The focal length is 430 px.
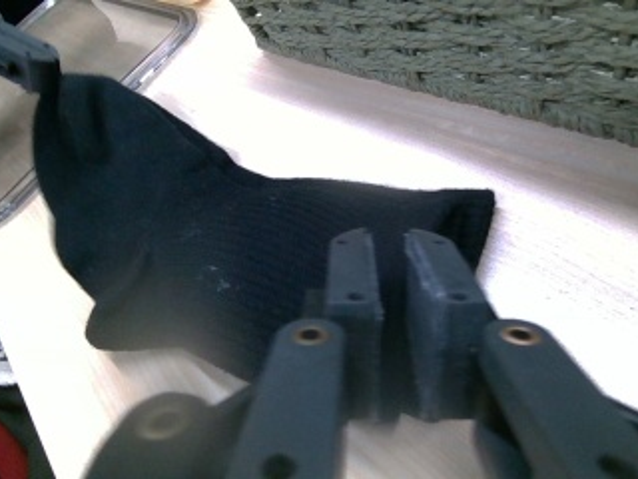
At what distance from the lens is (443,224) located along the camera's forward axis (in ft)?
0.394

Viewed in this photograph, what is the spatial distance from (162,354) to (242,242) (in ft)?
0.202

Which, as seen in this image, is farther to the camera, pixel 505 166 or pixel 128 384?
pixel 128 384

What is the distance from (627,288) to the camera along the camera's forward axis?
0.357ft

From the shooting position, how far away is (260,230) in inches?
5.73

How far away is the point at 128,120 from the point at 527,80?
197 millimetres

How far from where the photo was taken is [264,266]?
0.130 metres

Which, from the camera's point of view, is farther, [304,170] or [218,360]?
[304,170]

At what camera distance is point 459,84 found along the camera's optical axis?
0.157m

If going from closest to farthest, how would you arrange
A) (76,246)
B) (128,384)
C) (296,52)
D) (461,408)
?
1. (461,408)
2. (128,384)
3. (76,246)
4. (296,52)

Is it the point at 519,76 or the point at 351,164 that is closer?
the point at 519,76

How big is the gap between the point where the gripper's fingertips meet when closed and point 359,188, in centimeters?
4.6

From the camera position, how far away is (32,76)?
0.247 meters

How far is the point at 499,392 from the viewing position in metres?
0.060

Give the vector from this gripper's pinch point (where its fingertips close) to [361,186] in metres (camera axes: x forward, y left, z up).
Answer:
(0.041, 0.002, 0.025)

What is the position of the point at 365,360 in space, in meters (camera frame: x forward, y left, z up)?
(0.071, -0.008, -0.020)

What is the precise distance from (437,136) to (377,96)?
40 millimetres

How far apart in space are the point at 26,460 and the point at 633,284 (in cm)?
30.6

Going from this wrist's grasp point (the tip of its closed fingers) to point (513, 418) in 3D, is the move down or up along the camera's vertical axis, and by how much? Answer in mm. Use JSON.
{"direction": "down", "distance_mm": 17}

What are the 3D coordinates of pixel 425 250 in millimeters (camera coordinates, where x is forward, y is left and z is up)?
(88, -22, -2)

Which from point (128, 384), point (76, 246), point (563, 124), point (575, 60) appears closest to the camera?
point (575, 60)

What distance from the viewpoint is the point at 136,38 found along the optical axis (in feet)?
1.112

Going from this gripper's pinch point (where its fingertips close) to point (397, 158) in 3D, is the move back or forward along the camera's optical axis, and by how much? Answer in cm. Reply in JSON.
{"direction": "forward", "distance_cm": 5.5}

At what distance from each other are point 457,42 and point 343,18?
0.054m

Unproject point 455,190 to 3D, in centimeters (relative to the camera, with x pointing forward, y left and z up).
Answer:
(14.0, -4.5, 1.6)

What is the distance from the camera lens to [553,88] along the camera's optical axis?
129 mm

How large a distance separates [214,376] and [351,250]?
0.086 m
